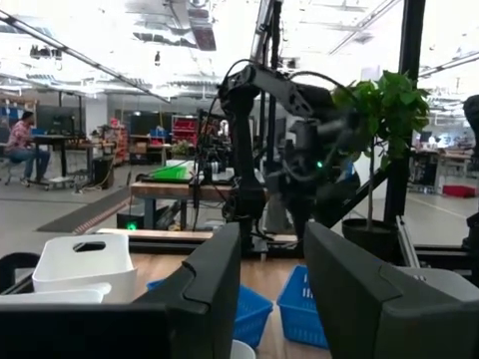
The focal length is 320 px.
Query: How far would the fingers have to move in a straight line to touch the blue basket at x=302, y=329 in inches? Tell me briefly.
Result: Around 15 inches, I'd say.
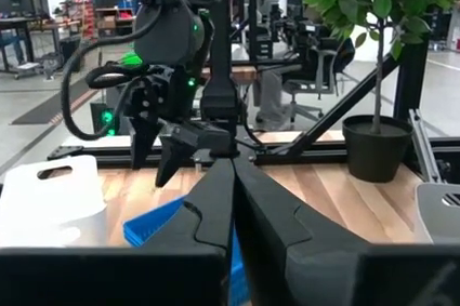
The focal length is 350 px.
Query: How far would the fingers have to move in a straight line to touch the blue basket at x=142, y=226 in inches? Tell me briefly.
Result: Around 15 inches, I'd say.
